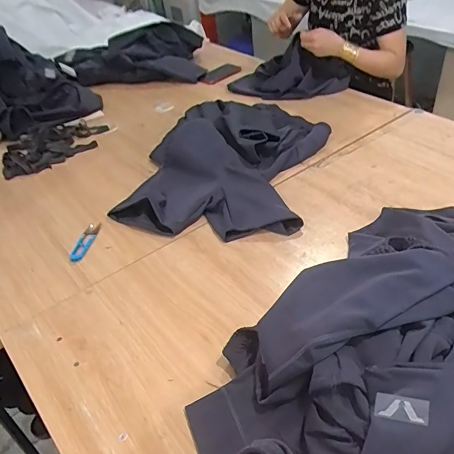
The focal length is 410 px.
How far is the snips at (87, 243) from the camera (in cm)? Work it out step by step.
Endpoints: (99, 223), (74, 262)
Physical size ≈ 9.6 cm
Apparent size = sqrt((99 - 74)^2 + (262 - 223)^2) = 46 px
Depth = focal length * physical size / apparent size = 410 * 9.6 / 46 = 85.6 cm
